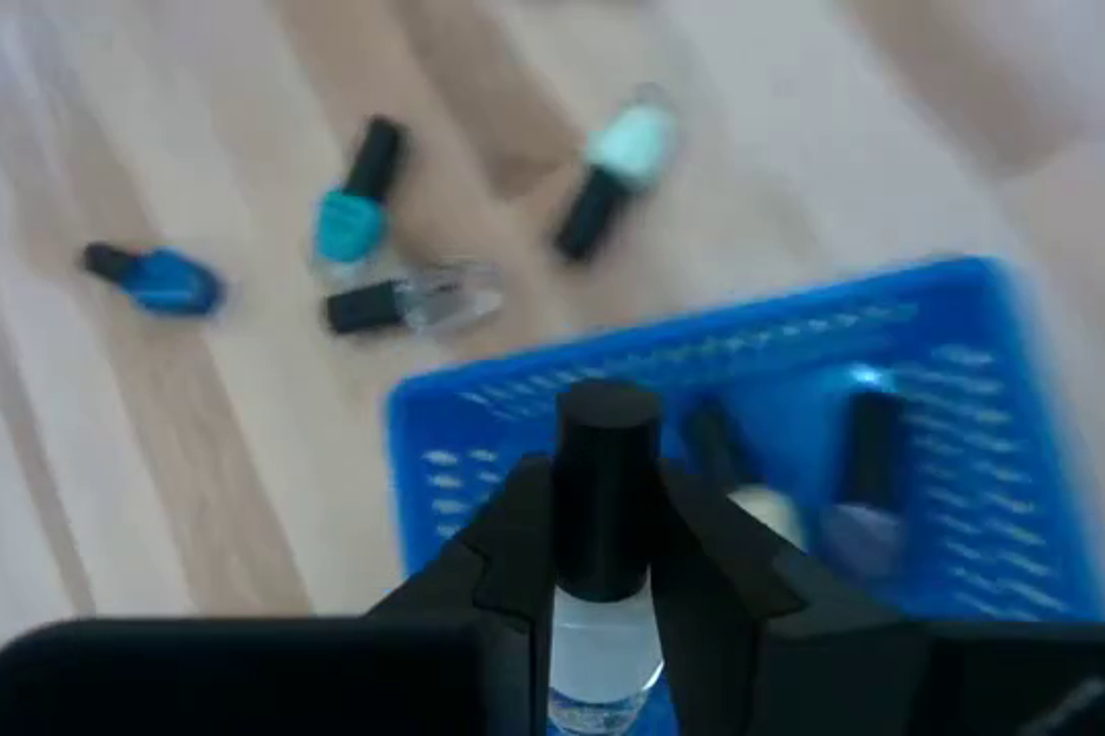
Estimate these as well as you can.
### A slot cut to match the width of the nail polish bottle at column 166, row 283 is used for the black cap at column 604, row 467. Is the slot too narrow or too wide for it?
Too wide.

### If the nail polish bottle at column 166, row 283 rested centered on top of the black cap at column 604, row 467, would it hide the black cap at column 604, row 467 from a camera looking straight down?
Yes.

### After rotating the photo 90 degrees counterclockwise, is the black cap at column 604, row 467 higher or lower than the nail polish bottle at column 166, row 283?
Higher.

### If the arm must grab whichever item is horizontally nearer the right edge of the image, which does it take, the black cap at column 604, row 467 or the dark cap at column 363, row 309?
The black cap.

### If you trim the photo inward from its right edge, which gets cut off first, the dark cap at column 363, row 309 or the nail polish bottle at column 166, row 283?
The dark cap.

